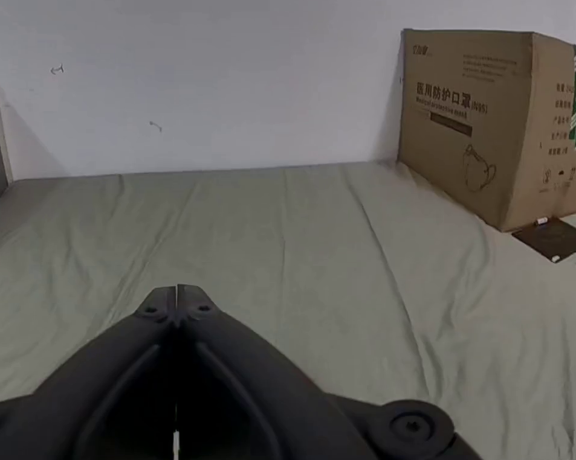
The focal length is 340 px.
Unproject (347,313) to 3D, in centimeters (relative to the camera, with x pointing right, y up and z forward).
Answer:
(10.7, -14.3, 59.5)

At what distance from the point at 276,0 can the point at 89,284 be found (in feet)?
3.275

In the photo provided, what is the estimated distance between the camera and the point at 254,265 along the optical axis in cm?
69.8

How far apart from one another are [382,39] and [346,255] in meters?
0.836

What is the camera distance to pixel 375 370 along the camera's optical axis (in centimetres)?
48.9

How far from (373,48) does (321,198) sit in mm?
601

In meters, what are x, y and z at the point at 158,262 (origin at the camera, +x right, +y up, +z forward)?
(-0.257, -0.072, 0.666)

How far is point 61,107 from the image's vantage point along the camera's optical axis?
0.920 meters

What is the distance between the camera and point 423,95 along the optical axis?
3.659 feet

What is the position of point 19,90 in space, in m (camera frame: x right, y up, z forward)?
(-0.899, 0.451, 0.842)

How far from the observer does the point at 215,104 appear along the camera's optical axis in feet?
3.504

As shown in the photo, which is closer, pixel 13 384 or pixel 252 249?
pixel 13 384

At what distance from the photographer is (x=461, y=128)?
0.967m

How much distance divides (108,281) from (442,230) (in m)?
0.777

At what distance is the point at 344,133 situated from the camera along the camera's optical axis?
4.089ft

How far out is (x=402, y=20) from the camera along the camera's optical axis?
109.6 centimetres

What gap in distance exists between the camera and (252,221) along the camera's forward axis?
2.808 feet

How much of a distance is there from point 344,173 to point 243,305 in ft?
2.326

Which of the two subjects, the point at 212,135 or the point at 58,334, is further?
the point at 212,135

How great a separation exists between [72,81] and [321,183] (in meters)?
0.889

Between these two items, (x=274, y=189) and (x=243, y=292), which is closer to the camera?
(x=243, y=292)

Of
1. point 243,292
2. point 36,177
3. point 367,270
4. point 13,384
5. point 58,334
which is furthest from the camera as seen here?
point 36,177

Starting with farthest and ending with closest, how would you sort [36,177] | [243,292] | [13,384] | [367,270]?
[36,177] → [367,270] → [243,292] → [13,384]
